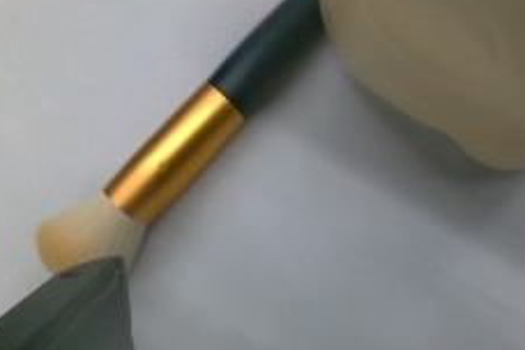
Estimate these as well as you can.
I'm curious how wide the copper ferrule at (157,173) is. Use a full sentence.
In reality, the copper ferrule at (157,173) is 1.7 cm wide.
length the copper ferrule at (157,173) please
Use a full sentence.
The length of the copper ferrule at (157,173) is about 4.5 cm.
What's the z-distance of the gold-handled brush at (95,229) from the camera? Use a full sentence.
The z-distance from the camera to the gold-handled brush at (95,229) is 14.3 cm.
